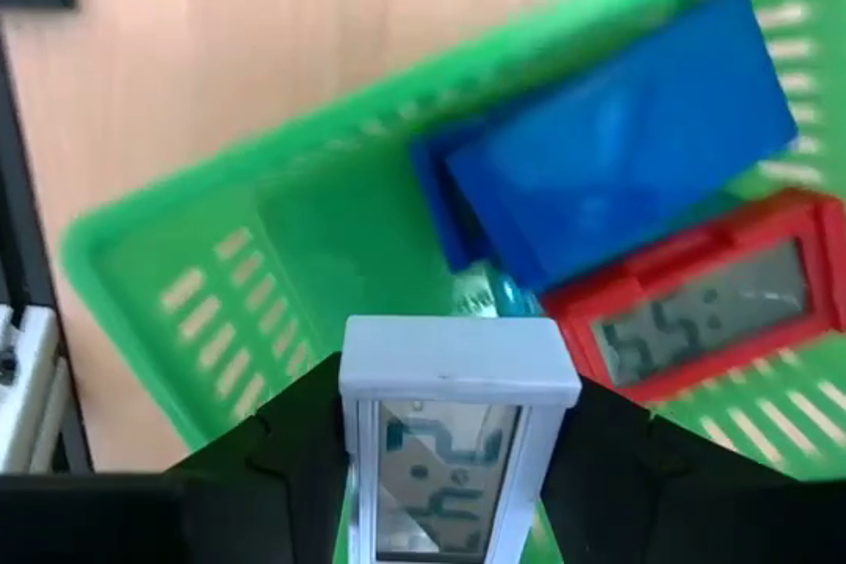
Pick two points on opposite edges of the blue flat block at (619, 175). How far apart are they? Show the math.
Real span ≈ 3.6 cm
Endpoints: (573, 80), (651, 239)
Apparent span = √((651 - 573)² + (239 - 80)²) = 177 px
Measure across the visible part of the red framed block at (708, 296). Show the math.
Real span ≈ 3.3 cm
Endpoints: (684, 231), (735, 366)
Apparent span = √((735 - 684)² + (366 - 231)²) = 144 px
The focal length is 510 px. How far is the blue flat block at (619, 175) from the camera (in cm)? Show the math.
Depth = focal length · real span / apparent span = 510 · 3.6 / 177 = 10.4 cm
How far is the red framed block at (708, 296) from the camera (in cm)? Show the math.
Depth = focal length · real span / apparent span = 510 · 3.3 / 144 = 11.7 cm
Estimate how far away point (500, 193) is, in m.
0.10
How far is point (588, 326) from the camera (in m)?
0.11
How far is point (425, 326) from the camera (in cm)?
8.2
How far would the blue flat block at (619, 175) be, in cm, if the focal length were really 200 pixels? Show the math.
Depth = focal length · real span / apparent span = 200 · 3.6 / 177 = 4.1 cm
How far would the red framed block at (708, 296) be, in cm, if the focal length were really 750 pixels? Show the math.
Depth = focal length · real span / apparent span = 750 · 3.3 / 144 = 17.2 cm
